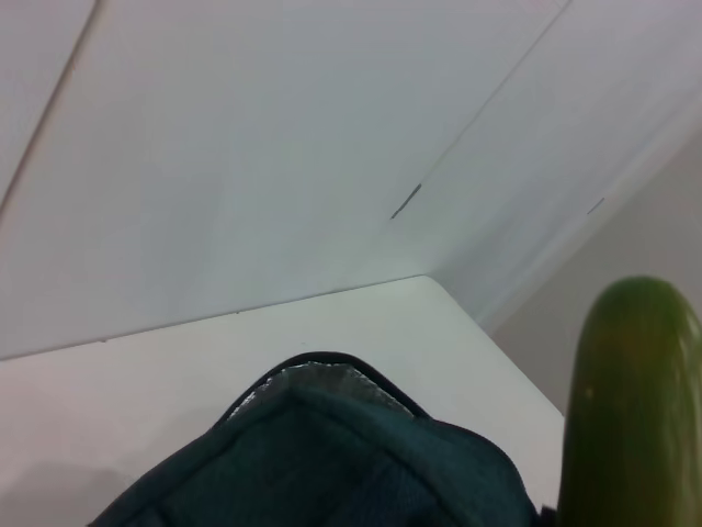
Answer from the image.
From the camera, how far is the walls at pixel (274, 143)? 0.406 m
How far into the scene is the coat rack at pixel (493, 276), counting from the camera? I can't answer that: there isn't a coat rack in the photo.
